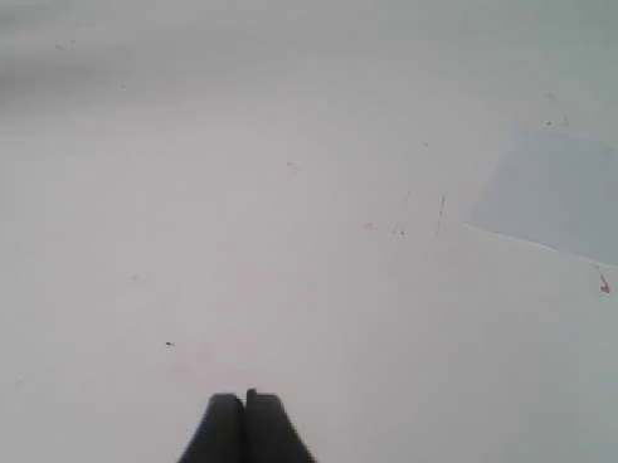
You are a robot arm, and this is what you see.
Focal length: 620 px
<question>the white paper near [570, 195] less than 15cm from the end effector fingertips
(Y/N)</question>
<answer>N.</answer>
